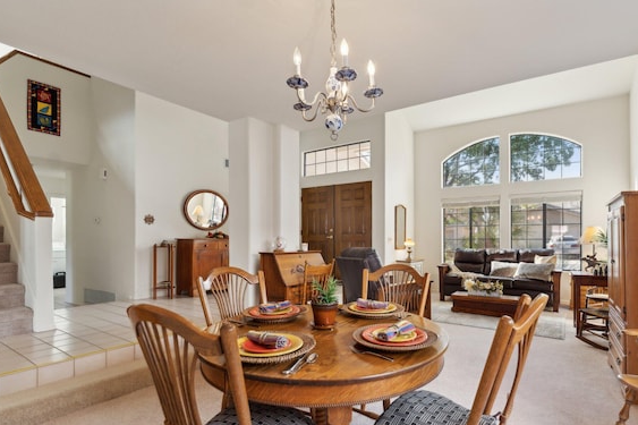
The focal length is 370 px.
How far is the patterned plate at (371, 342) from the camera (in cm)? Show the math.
Edge pixels: (352, 333), (433, 343)
True span ≈ 31.9 cm
Apparent span = √((433 - 352)² + (343 - 333)²) = 82 px
Distance from the camera = focal length × true span / apparent span = 370 × 31.9 / 82 = 143.9 cm
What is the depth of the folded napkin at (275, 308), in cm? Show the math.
Edge pixels: (258, 309), (291, 305)
True span ≈ 18.1 cm
Apparent span = √((291 - 258)² + (309 - 305)²) = 33 px
Distance from the camera = focal length × true span / apparent span = 370 × 18.1 / 33 = 202.9 cm
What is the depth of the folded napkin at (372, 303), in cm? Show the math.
Edge pixels: (356, 302), (388, 307)
True span ≈ 18.0 cm
Apparent span = √((388 - 356)² + (307 - 302)²) = 32 px
Distance from the camera = focal length × true span / apparent span = 370 × 18.0 / 32 = 208.1 cm
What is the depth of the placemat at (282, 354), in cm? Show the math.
Edge pixels: (238, 352), (316, 344)
True span ≈ 26.1 cm
Apparent span = √((316 - 238)² + (352 - 344)²) = 78 px
Distance from the camera = focal length × true span / apparent span = 370 × 26.1 / 78 = 123.8 cm
